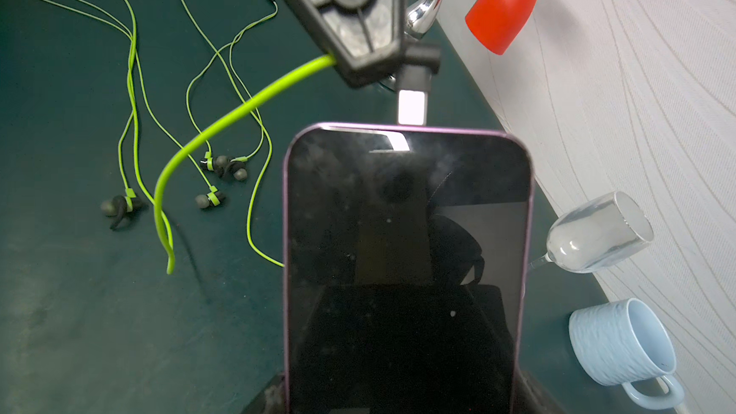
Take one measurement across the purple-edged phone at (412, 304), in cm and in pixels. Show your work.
Physical size ≈ 6.6 cm
Edges: (285, 304), (521, 304)
Size in the image = 521 − 285 = 236 px
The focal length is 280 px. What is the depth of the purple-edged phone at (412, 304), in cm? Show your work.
Distance from the camera = focal length × physical size ÷ size in the image = 280 × 6.6 ÷ 236 = 7.8 cm
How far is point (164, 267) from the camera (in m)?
0.243
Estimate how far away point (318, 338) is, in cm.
7.8
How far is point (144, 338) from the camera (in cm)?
21.6
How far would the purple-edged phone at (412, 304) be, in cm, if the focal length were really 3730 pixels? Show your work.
Distance from the camera = focal length × physical size ÷ size in the image = 3730 × 6.6 ÷ 236 = 104.3 cm
